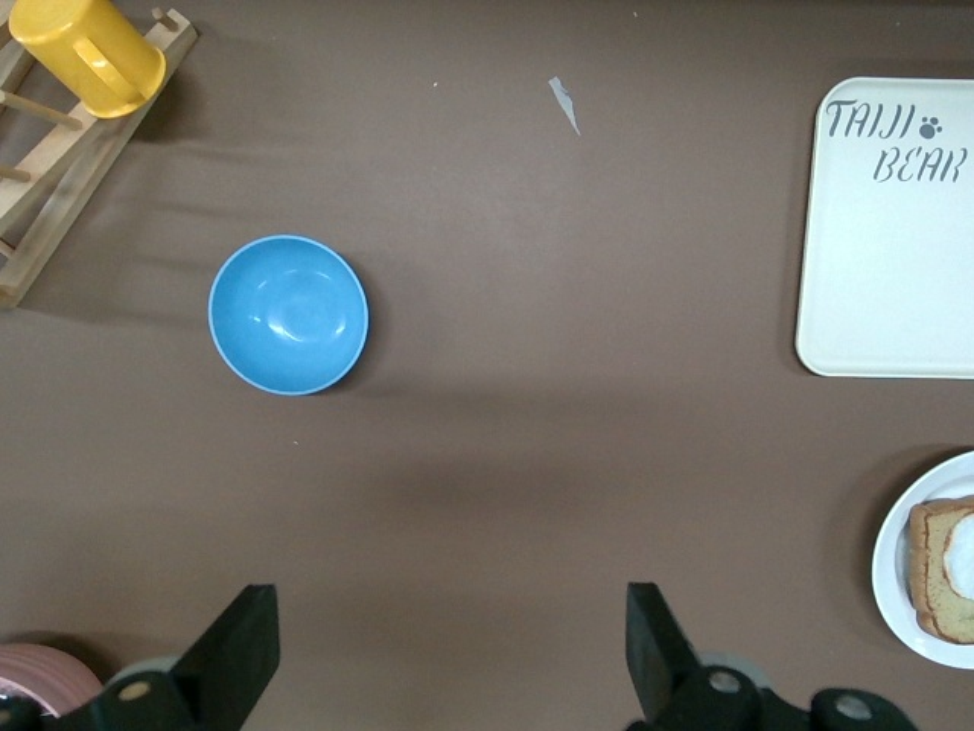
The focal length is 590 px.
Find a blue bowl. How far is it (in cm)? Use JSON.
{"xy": [289, 308], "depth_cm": 53.2}
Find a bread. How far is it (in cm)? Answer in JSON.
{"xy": [941, 524], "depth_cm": 53.7}
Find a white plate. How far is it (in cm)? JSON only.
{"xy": [888, 270], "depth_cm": 54.0}
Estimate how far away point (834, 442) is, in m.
0.566
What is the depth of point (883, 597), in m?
0.559
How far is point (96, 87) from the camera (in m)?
0.432
